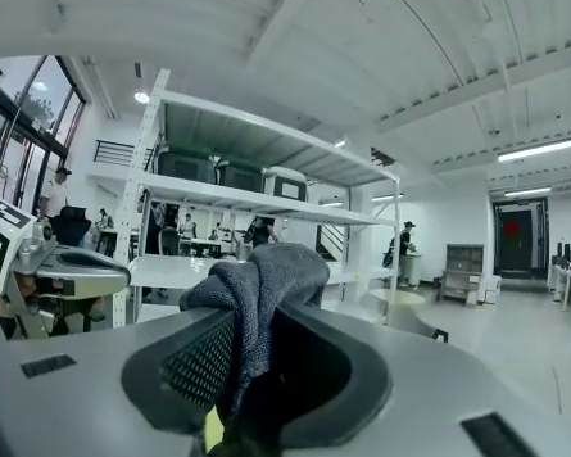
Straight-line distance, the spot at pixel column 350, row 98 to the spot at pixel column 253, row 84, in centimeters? 119 cm
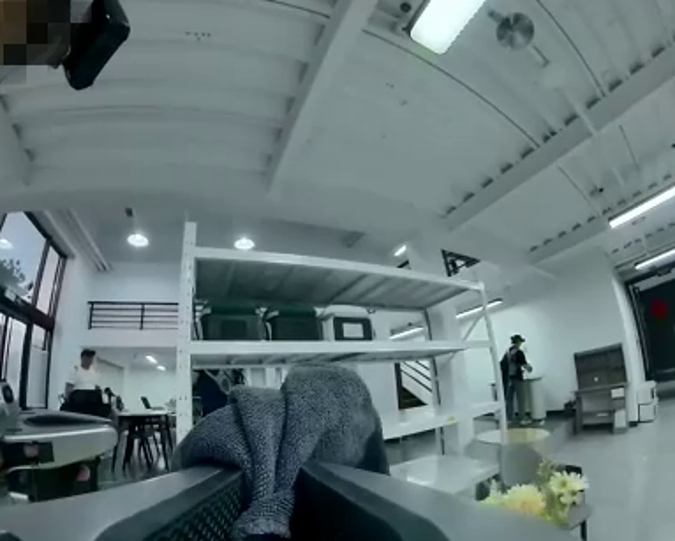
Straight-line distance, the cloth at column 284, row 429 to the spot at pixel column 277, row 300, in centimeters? 176 cm
